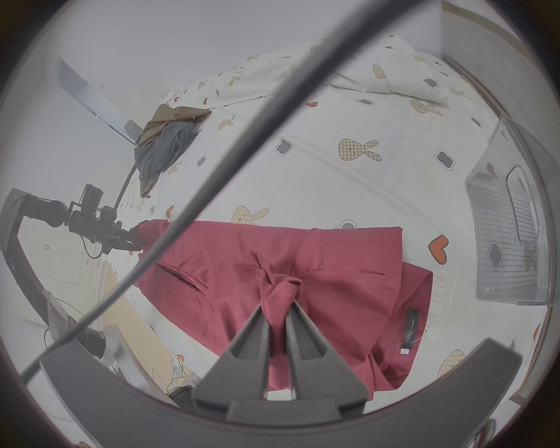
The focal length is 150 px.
How far does pixel [386, 107] lie from the point of view of this shot?
259mm
Give me the direct distance from pixel [202, 252] to pixel [208, 161].
297mm
Which is further into the scene, pixel [393, 344] or pixel [193, 324]?
pixel [193, 324]
Tell me the distance from the camera to pixel [389, 220].
194mm
Estimate how far pixel [193, 324] lies from pixel [389, 220] in the physical scene.
381mm
